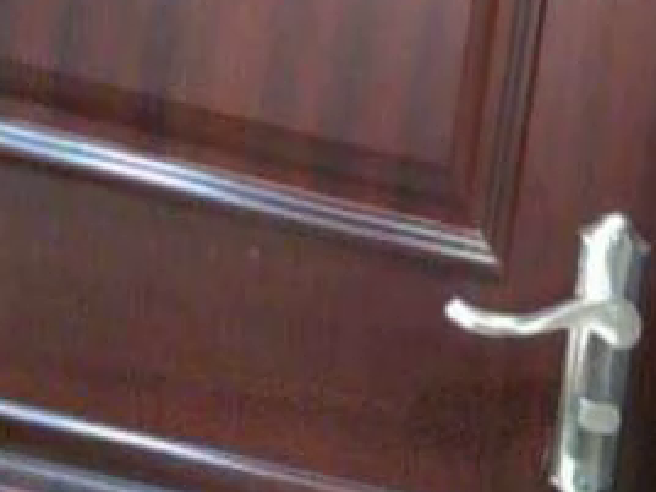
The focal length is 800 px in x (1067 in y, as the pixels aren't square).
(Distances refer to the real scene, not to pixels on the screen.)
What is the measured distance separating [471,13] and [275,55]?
12.2 centimetres

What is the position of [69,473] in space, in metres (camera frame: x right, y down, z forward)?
(-0.162, 0.110, 0.536)

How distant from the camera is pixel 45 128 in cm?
52.7

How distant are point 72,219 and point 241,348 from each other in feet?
0.397

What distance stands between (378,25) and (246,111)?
91mm

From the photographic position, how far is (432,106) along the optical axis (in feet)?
1.612

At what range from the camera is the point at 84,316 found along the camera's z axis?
52.9cm

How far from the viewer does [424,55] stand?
1.609 ft

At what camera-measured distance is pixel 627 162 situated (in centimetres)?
47.4

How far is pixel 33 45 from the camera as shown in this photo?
20.67 inches

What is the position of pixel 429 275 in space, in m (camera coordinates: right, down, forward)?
(0.065, 0.014, 0.495)

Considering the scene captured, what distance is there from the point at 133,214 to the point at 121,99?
0.054 meters

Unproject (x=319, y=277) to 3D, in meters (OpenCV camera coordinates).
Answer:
(-0.003, 0.015, 0.506)

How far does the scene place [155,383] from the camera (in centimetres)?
52.5

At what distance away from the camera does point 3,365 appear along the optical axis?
1.766 ft

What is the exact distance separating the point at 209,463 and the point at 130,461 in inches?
1.98

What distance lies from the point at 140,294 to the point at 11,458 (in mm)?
118

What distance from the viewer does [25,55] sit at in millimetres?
526
